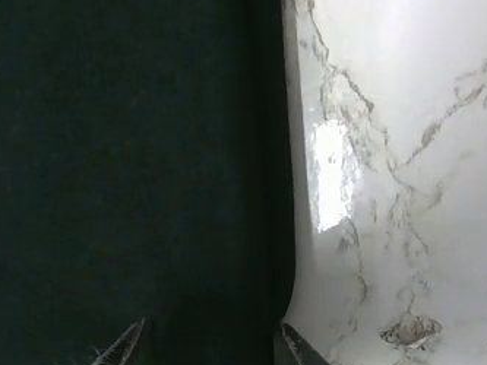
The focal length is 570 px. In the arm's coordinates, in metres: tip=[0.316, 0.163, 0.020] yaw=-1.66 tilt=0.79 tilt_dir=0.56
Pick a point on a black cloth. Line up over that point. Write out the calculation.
Black cloth: pixel (24, 126)
Where the gripper would land: (225, 330)
Offset right in the image ≈ -0.072 m
Offset up in the image ≈ 0.053 m
Image right, in the arm's axes = (cos(yaw), sin(yaw)) = (cos(-1.66), sin(-1.66)) = (-0.089, -0.996)
Image up, in the arm's axes = (-sin(yaw), cos(yaw)) = (0.996, -0.089)
Move = offset right * image right + offset up * image up = -0.072 * (-0.089, -0.996) + 0.053 * (0.996, -0.089) = (0.059, 0.067) m
Goal = tip + move = (0.316, 0.163) + (0.059, 0.067) = (0.375, 0.230) m
Distance to move = sqrt(0.059^2 + 0.067^2) = 0.089 m
Lined up to begin with (within 0.02 m)? 0.089 >= 0.02, so no
